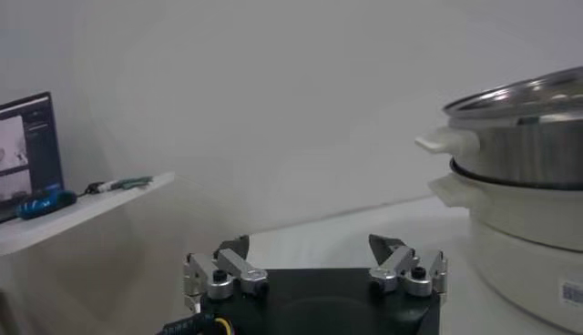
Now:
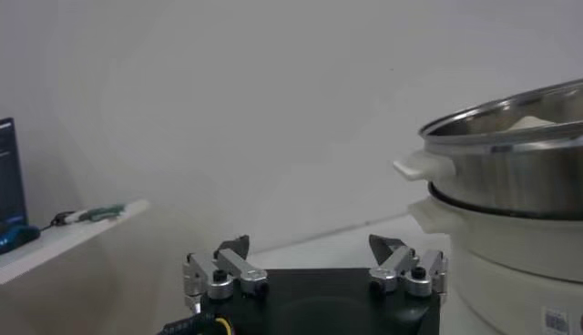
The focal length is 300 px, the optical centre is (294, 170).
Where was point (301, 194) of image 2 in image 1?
[320, 173]
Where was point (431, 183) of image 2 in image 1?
[453, 160]
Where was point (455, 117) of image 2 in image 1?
[481, 97]
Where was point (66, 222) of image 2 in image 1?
[98, 191]
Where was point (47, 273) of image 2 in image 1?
[80, 240]
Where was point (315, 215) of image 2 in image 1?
[334, 194]
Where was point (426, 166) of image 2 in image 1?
[450, 139]
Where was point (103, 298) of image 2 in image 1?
[130, 265]
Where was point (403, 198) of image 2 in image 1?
[422, 181]
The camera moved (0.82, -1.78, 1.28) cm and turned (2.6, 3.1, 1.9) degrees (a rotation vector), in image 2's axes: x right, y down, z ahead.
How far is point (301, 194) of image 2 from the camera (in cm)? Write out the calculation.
Match in image 1: (320, 173)
Lens distortion: small
With the camera's turn undone = (320, 173) rotated by (-2.6, -3.1, -1.9) degrees = (304, 186)
Shift in y = 186 − 194 = -8 px, too small to triangulate
Estimated depth ≈ 70.5 cm
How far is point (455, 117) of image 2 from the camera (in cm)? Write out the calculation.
Match in image 1: (481, 97)
Lens distortion: small
With the camera's turn undone = (481, 97) rotated by (-2.6, -3.1, -1.9) degrees = (455, 108)
Shift in y = 108 − 117 = -9 px, too small to triangulate
Estimated depth ≈ 42.3 cm
